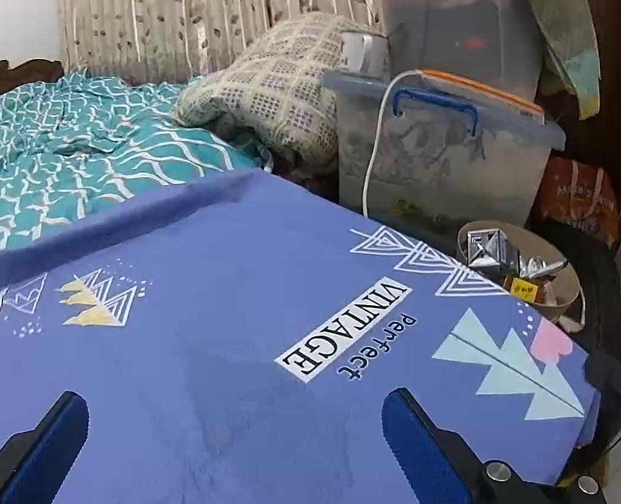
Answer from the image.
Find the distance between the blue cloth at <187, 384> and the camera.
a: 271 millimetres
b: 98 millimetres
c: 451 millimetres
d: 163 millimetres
a
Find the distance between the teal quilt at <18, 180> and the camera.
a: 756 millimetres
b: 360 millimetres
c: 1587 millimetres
a
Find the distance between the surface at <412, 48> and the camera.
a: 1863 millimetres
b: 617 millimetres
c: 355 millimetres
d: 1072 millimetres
b
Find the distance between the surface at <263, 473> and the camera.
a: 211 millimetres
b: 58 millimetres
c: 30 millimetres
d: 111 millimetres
a
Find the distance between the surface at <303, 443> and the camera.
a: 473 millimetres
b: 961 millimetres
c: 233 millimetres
c
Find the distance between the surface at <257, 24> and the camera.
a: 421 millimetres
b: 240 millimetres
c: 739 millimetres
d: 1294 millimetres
d
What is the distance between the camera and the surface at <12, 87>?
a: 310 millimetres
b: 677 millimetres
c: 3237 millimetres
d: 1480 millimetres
d
